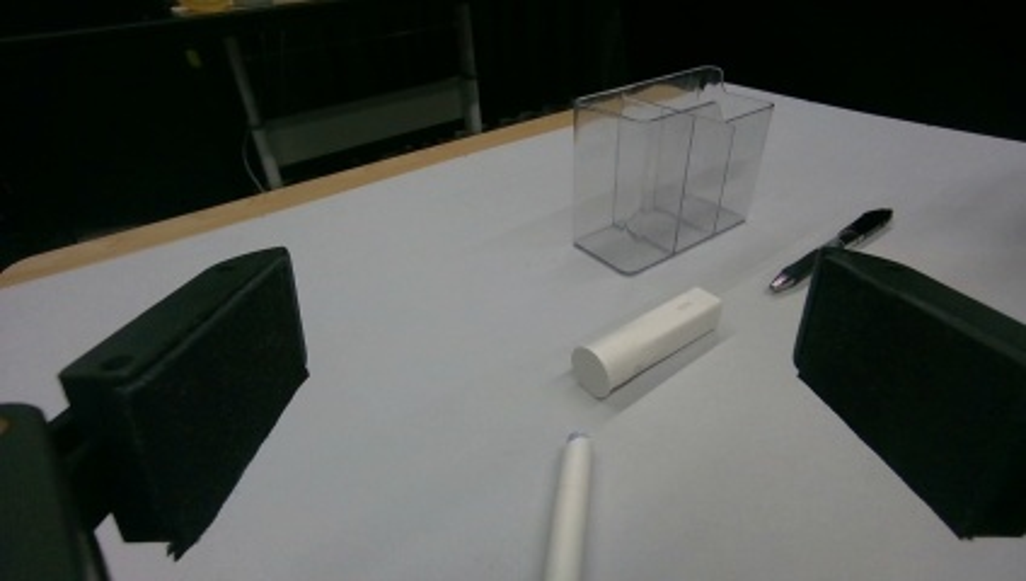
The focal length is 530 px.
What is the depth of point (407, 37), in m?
2.13
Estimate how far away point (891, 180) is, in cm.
43.8
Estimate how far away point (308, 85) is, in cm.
200.3
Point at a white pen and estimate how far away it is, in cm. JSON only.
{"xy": [574, 473], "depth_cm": 21.2}
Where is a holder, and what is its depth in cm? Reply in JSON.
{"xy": [669, 134], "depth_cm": 29.9}
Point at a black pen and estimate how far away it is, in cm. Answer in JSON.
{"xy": [874, 219], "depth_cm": 36.8}
